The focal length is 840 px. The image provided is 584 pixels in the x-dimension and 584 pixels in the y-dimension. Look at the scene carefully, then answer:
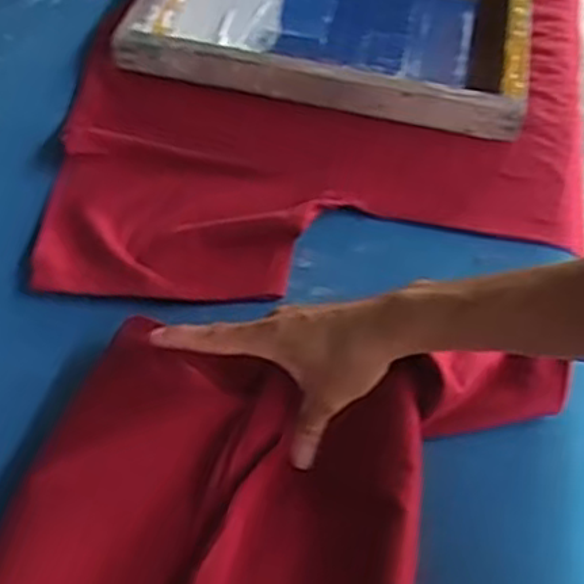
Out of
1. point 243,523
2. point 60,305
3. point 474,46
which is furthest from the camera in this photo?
point 474,46

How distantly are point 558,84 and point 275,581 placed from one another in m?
0.603

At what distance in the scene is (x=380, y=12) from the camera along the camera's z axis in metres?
0.929

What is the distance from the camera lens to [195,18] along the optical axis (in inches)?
35.67

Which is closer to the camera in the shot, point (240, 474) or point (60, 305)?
point (240, 474)

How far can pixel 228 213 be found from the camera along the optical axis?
0.720 m

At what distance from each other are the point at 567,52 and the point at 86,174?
1.758 feet

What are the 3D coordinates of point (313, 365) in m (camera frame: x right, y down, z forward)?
(0.014, 0.047, 0.545)

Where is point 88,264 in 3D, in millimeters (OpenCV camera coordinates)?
(-159, -21, 654)

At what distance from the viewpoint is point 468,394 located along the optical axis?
1.916 ft

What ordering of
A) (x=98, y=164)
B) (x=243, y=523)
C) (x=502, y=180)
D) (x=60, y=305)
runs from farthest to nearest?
(x=502, y=180) > (x=98, y=164) > (x=60, y=305) > (x=243, y=523)

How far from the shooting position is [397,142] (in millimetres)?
797

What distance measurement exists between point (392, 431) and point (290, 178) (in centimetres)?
28.7

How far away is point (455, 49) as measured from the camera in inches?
35.50

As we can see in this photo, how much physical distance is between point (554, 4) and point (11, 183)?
0.627 m

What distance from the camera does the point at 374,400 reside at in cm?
55.7

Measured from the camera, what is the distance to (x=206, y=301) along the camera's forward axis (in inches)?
25.80

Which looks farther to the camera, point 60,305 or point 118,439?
point 60,305

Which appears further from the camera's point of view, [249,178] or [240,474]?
[249,178]

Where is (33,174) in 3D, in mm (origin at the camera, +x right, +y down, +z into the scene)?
(-217, -99, 697)

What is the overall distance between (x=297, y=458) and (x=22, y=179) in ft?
1.097

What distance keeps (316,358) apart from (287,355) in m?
0.019

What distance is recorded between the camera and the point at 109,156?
71.1cm
